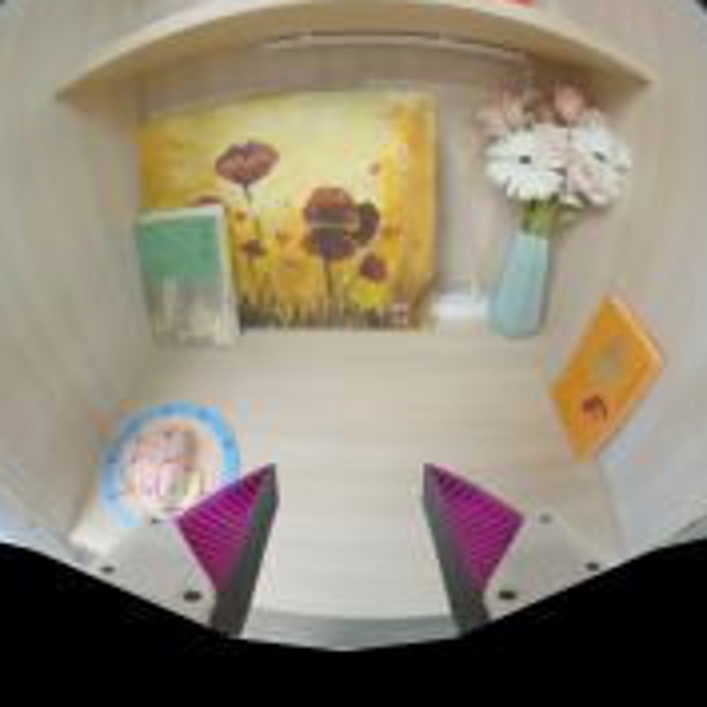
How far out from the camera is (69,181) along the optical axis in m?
0.305

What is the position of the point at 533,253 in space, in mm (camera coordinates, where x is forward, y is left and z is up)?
(460, -271, 146)

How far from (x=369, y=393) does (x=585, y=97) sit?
0.577 meters

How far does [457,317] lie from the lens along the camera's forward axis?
0.630 meters

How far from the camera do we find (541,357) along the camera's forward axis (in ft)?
1.808

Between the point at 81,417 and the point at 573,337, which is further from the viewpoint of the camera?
the point at 573,337

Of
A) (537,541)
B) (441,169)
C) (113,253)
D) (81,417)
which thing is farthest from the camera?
(441,169)

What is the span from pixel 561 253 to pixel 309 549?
581mm

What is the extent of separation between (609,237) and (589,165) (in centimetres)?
11.0

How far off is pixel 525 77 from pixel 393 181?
0.315 metres

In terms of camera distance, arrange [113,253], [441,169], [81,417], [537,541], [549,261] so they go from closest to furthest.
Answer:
[537,541] < [81,417] < [113,253] < [441,169] < [549,261]

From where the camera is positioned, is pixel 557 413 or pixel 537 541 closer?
pixel 537 541

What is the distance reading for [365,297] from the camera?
1.876ft

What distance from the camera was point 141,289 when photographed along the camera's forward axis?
53.7 cm

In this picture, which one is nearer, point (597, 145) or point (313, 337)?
point (597, 145)

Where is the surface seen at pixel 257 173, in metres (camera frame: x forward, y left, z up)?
(0.473, 0.147, 0.275)

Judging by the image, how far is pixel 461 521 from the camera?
0.108 metres

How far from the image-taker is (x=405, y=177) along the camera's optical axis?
0.464 m

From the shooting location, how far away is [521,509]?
36.2cm

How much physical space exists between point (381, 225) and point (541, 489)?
440 mm

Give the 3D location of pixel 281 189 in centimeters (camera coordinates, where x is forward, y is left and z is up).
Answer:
(48.6, 10.9, 25.0)

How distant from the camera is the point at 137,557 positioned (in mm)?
72

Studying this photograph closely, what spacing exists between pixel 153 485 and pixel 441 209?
24.14 inches
